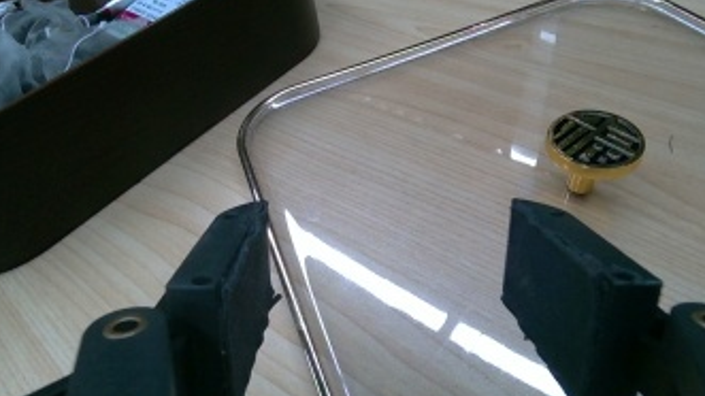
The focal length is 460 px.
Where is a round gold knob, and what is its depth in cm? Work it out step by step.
Pixel: (595, 141)
Opposite edges: (557, 163), (634, 125)
Apparent size = √((634 − 557)² + (163 − 125)²) = 86 px
True size ≈ 3.3 cm
Distance from the camera = focal length × true size / apparent size = 460 × 3.3 / 86 = 17.7 cm
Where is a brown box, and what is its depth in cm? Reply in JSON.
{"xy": [3, 188], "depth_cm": 18.5}
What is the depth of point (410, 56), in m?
0.270
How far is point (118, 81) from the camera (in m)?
0.201
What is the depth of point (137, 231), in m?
0.210
